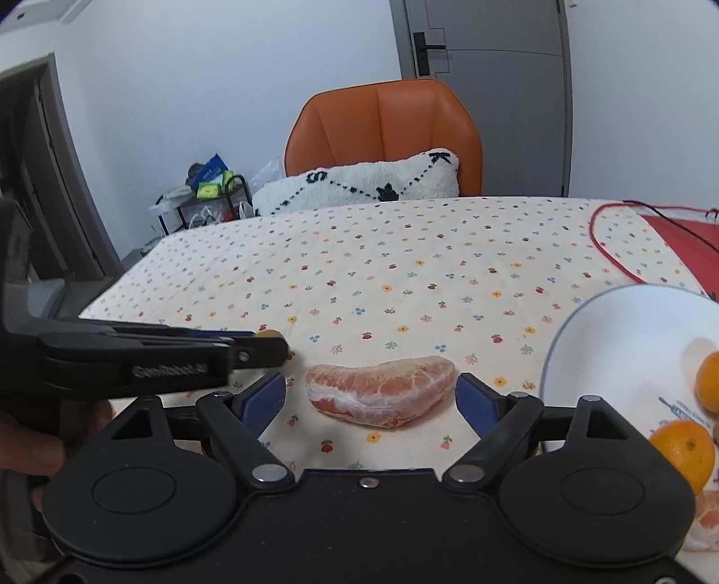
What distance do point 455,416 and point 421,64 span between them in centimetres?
168.5

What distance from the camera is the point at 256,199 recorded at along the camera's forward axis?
72.4cm

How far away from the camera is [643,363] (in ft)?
0.513

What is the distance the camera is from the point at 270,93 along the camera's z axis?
1519mm

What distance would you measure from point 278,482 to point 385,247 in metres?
0.295

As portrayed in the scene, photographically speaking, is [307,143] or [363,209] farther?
[307,143]

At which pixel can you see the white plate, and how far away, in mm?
(619, 332), 164 mm

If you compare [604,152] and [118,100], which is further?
[118,100]

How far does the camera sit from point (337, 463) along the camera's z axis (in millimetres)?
159

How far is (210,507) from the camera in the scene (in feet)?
0.141

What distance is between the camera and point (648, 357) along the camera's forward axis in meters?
0.157

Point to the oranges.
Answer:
(685, 449)

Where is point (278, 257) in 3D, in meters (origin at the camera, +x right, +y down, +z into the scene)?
(-0.097, -0.042, 0.349)

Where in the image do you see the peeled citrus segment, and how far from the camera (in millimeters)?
[382, 388], 171 millimeters

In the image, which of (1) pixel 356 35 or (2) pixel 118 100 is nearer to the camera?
(1) pixel 356 35

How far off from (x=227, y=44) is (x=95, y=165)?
1.541 m

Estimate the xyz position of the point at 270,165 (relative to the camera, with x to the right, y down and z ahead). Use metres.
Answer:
(-0.502, -0.663, 1.553)

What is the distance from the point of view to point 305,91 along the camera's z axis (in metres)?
1.502

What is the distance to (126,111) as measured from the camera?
1589 millimetres

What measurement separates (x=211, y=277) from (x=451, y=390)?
11.07 inches
